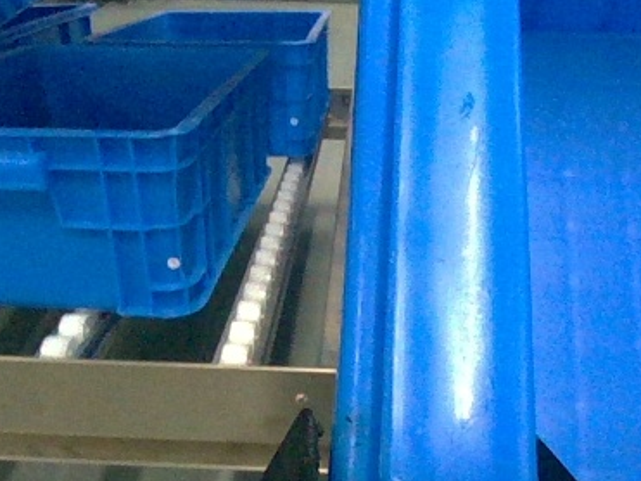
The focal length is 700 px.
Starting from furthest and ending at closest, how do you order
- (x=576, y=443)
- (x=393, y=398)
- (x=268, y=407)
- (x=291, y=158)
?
(x=291, y=158) > (x=268, y=407) > (x=576, y=443) > (x=393, y=398)

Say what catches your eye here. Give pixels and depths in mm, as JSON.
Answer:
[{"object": "blue box", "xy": [38, 172], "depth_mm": 545}]

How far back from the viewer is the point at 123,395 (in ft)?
1.76

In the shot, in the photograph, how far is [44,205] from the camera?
570 mm

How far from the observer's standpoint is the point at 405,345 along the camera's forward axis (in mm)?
76

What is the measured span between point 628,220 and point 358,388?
0.20 m

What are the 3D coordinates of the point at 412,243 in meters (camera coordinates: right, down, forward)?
(0.011, 0.000, 0.081)

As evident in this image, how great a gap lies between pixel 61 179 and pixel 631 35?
1.386 ft

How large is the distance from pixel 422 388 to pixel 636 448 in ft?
0.58

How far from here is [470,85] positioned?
0.09 m

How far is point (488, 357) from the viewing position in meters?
0.07

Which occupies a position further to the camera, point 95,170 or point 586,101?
point 95,170

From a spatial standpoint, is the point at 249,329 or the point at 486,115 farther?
the point at 249,329

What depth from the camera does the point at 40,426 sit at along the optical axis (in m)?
0.56

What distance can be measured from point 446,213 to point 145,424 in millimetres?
512

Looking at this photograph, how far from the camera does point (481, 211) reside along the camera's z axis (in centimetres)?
8.1

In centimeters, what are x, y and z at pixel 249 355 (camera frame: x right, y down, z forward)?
(-5.9, 9.7, 58.8)

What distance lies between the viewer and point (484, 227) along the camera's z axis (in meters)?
0.08
